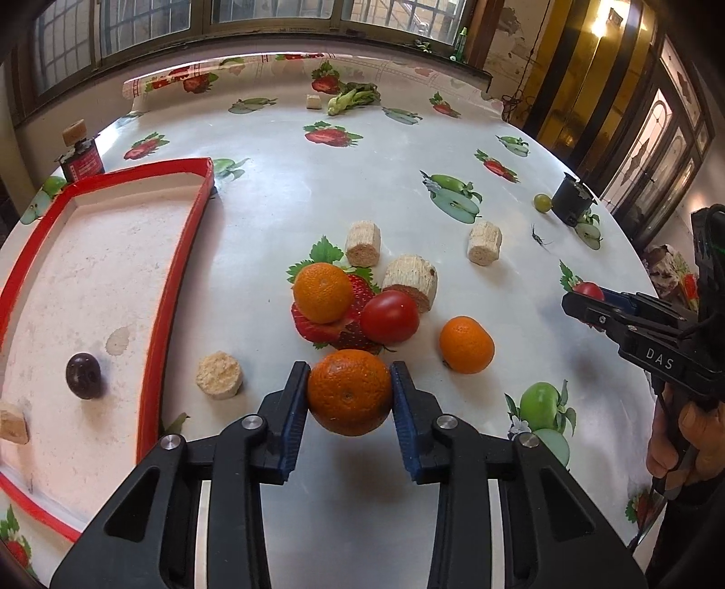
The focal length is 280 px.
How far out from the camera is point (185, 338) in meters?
0.15

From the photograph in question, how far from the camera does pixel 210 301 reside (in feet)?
0.54

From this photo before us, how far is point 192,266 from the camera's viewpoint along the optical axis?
0.18 metres

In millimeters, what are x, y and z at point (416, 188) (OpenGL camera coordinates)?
(71, 114, -271)

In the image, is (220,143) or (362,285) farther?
(220,143)

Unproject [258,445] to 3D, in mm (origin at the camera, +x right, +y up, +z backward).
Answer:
(-27, -44, -72)

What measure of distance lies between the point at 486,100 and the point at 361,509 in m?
0.81

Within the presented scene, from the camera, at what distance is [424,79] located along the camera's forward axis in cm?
46.7

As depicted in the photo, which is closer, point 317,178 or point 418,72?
point 317,178

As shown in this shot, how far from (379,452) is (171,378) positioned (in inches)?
4.82

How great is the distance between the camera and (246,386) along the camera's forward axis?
0.458 feet

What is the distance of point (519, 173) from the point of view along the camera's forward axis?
376 mm

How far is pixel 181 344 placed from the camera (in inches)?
5.71

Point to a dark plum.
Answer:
(82, 376)

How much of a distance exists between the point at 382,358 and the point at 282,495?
0.10 m

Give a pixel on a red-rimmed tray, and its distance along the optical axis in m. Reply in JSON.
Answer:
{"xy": [181, 253], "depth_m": 0.153}

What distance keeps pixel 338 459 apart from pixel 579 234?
0.44 m

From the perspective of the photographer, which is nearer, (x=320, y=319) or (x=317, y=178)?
(x=320, y=319)

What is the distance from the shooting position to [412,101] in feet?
1.58

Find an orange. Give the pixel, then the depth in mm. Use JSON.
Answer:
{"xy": [350, 390], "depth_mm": 99}
